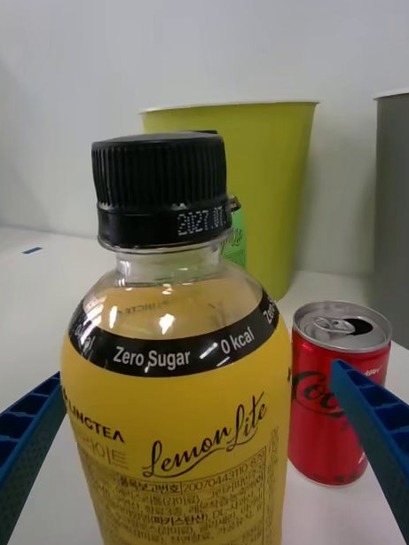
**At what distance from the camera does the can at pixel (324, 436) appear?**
Estimated at 19.7 cm.

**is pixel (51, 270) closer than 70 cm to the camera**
yes

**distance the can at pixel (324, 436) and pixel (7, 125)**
Close to 80.9 cm.

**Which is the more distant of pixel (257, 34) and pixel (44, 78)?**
Pixel (44, 78) sits farther back.

